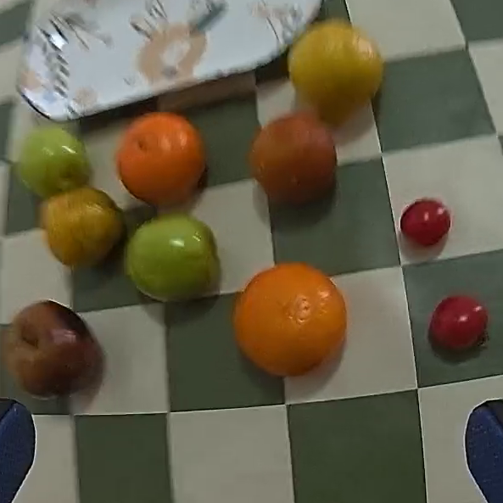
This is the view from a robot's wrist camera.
Operator: Which direction, right or left, is a sideways-moving arm going if it passes over the apple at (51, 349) before the green fruit at (169, 257)?
Robot: Right.
Operator: If the image were flipped top to bottom before planning, on which side, left or right, would the apple appear?
Robot: Left.
Operator: Using screen coordinates where y increases downward, is the dy needed to move a cursor from the green fruit at (169, 257) to the apple negative or positive?
Robot: Positive.
Operator: Placing a thin print of this photo face up on a lightbox and looking down, which side would the green fruit at (169, 257) appear on: left or right?
Robot: Left.
